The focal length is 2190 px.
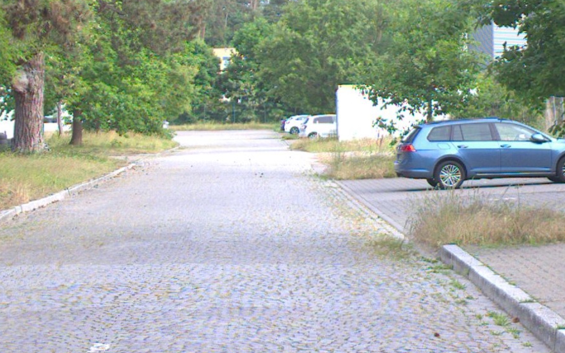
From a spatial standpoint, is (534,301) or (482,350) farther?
(534,301)

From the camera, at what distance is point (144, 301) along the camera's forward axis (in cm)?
1816

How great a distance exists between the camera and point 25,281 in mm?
20618

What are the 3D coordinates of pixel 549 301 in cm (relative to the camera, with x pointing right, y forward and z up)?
(210, 1724, -98)

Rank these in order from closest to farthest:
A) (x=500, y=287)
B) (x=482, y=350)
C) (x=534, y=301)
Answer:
(x=482, y=350)
(x=534, y=301)
(x=500, y=287)

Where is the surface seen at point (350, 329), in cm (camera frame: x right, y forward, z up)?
(50, 1608, -112)

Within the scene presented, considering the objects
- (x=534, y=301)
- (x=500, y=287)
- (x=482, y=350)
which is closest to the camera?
(x=482, y=350)

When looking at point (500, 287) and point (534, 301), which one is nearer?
point (534, 301)

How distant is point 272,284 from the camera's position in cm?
2025

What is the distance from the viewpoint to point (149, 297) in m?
18.6

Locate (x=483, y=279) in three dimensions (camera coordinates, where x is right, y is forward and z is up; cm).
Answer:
(191, 2087, -98)

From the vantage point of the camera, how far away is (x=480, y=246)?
77.9ft

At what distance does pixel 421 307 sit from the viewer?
713 inches

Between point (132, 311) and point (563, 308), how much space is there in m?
3.41

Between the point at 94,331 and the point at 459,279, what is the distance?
6261mm

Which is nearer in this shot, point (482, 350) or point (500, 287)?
point (482, 350)

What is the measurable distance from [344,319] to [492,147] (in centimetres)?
2994

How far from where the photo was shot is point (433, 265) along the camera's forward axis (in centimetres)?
2320

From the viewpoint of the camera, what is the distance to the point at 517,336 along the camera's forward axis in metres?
15.9

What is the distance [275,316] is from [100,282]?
3.36 m

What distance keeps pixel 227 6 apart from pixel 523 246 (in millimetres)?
52175

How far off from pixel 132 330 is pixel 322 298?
3.26m

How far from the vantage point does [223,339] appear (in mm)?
15222
